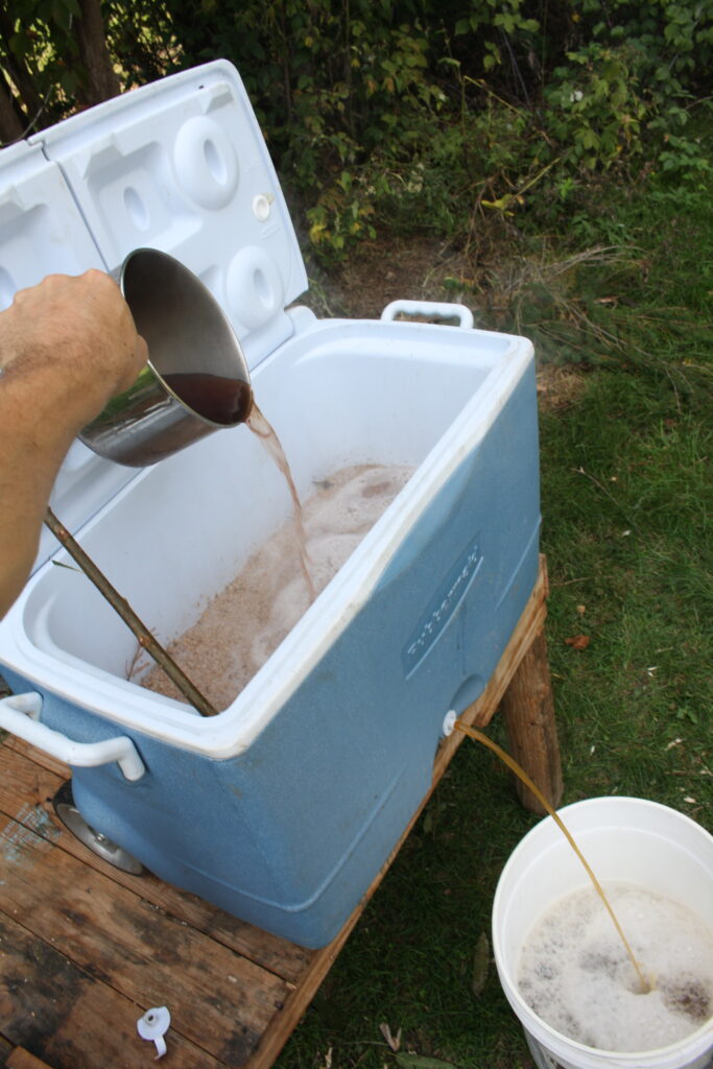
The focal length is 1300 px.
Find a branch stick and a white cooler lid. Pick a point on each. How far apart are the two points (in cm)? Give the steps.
Branch stick: pixel (128, 616), depth ≈ 149.6 cm
White cooler lid: pixel (188, 192), depth ≈ 179.1 cm
Gap across the image ≈ 56.4 cm
Depth gap = 179.1 − 149.6 = 29.5 cm
Distance = √(gap across the image² + depth gap²) = √(56.4² + 29.5²) = 63.6 cm
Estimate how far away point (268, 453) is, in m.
1.986
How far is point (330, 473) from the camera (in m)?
2.111
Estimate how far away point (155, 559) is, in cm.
184.2
